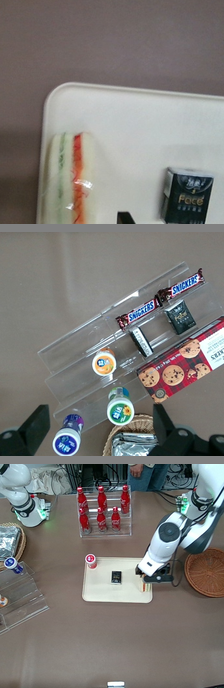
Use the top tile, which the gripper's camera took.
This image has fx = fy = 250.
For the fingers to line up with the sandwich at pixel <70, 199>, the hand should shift 0.5 cm right.
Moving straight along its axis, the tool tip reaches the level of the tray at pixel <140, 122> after 17.6 cm.
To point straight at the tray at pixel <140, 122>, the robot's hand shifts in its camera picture up.
